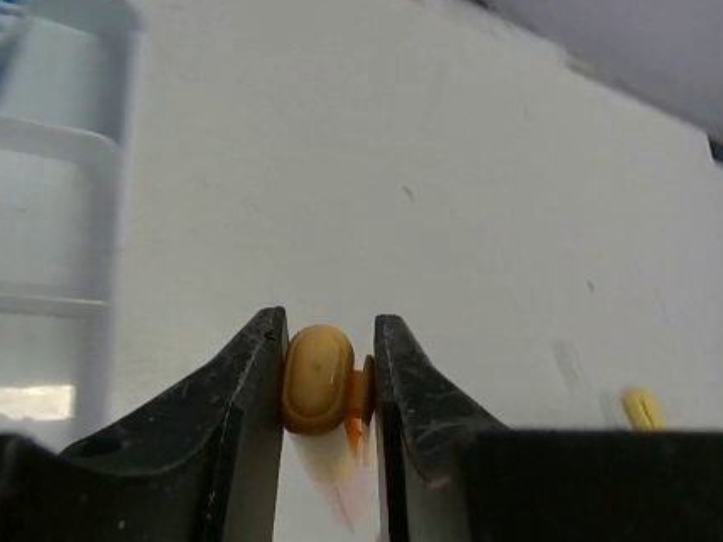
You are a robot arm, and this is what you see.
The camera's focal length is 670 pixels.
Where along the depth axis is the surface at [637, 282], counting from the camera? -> 24.2 inches
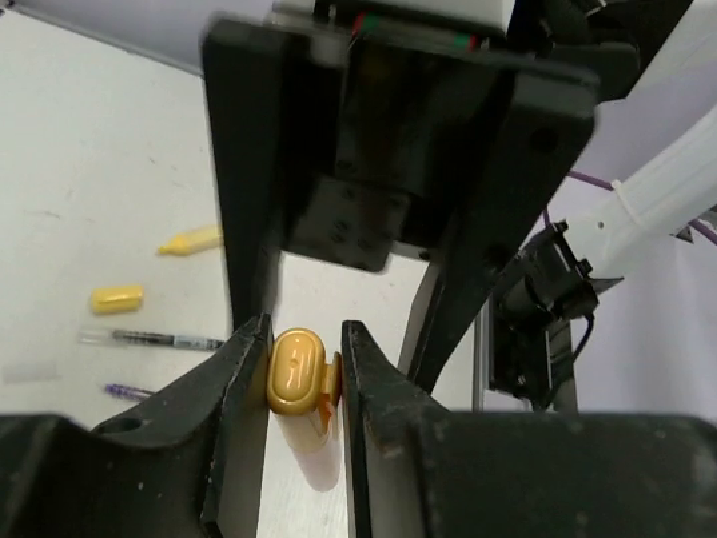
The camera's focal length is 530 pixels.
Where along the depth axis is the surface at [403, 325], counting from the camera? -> 22.9 inches
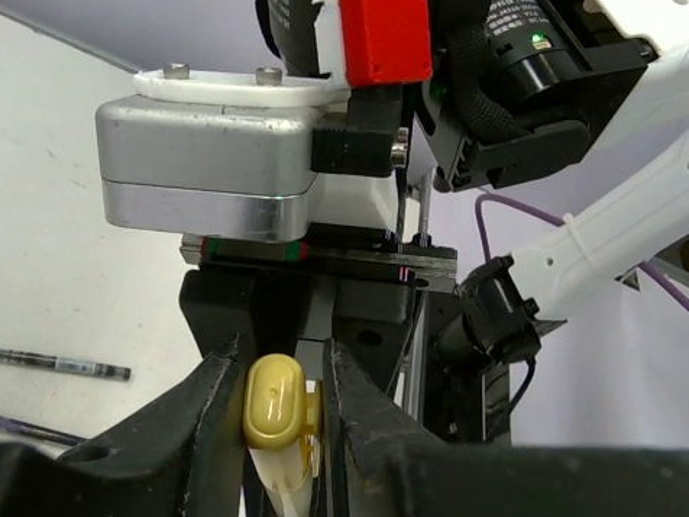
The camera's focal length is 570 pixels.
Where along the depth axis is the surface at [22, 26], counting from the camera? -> 25.0 inches
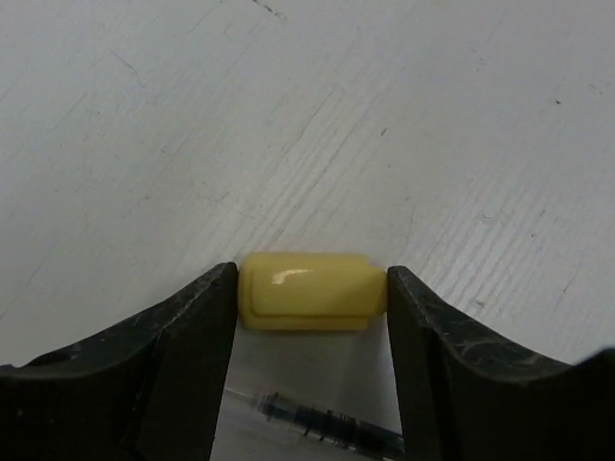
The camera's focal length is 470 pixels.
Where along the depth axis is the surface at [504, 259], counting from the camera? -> 6.4 inches
